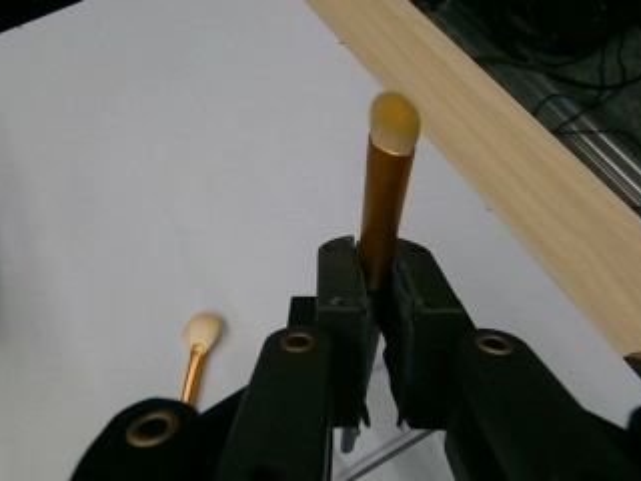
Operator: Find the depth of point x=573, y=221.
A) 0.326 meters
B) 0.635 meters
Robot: A)
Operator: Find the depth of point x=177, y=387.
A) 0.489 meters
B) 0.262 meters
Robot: B)
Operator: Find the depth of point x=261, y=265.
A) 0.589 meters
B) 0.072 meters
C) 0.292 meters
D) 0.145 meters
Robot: C)
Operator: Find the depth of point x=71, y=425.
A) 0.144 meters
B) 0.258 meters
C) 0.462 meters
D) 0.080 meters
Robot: B)
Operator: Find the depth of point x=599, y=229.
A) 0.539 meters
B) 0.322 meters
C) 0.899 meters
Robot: B)
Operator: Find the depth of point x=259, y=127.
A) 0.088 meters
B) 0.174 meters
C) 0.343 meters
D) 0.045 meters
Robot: C)
